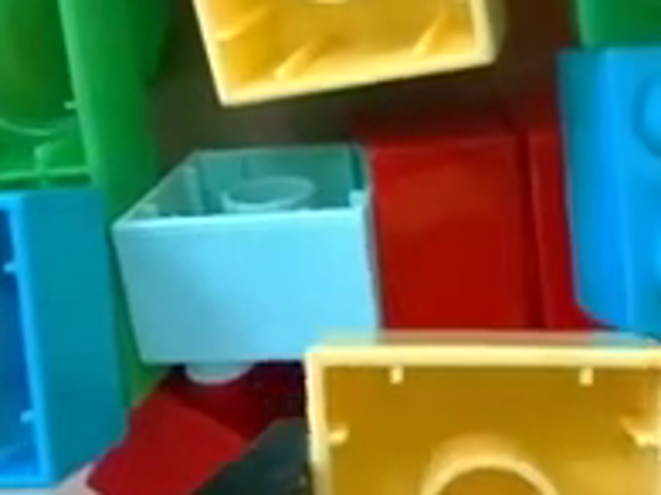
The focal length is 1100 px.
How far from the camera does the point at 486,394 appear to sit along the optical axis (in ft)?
0.31

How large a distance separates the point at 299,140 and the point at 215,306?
0.04m

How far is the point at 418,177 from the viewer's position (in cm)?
14.1

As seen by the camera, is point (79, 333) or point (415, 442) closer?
point (415, 442)

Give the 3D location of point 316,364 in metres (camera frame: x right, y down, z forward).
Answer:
(-0.001, 0.010, 0.093)

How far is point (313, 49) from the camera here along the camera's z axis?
125 millimetres

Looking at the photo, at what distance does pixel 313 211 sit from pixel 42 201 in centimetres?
3.1

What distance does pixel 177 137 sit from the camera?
164mm

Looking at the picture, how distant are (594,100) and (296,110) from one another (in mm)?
57

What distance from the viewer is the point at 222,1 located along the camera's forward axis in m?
0.12

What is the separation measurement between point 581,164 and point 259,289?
4.1 cm

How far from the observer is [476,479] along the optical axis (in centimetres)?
9.5

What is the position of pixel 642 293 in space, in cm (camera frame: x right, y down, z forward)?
(3.3, 0.5, 11.6)

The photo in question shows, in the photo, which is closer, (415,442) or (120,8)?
(415,442)

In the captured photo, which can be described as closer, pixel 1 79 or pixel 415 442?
pixel 415 442

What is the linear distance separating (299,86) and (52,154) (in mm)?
39

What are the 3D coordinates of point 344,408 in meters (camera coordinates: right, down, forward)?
(0.001, 0.014, 0.094)

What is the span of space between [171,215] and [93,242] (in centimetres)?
1.2

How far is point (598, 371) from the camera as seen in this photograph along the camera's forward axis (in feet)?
0.30

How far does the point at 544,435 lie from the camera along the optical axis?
93 millimetres

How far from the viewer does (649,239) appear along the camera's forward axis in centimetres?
11.5
